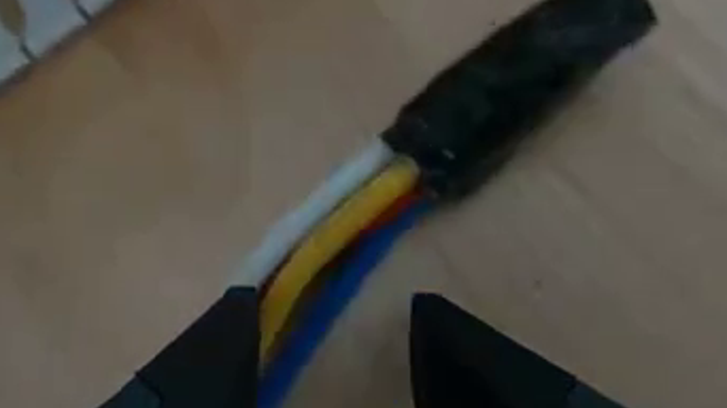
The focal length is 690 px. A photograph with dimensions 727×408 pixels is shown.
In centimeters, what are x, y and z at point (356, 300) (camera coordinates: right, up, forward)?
(-0.2, -1.6, 11.5)

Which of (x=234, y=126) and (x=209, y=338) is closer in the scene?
(x=209, y=338)

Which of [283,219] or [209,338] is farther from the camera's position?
[283,219]

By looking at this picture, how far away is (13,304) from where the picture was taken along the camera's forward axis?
0.393 feet

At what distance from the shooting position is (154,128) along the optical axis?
0.124 m

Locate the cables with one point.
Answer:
(326, 239)

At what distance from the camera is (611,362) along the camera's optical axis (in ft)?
0.361

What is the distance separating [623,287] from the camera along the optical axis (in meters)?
0.112

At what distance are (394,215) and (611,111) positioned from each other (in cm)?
3.8

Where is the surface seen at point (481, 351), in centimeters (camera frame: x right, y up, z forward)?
(1.4, -1.7, 8.4)

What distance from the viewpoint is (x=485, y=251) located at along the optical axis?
0.115 metres

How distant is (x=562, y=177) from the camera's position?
4.56 inches

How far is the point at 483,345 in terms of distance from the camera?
0.086 m

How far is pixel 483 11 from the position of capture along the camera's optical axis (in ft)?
0.402

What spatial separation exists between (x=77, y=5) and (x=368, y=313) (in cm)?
8.2

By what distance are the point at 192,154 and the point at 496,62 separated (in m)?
0.054
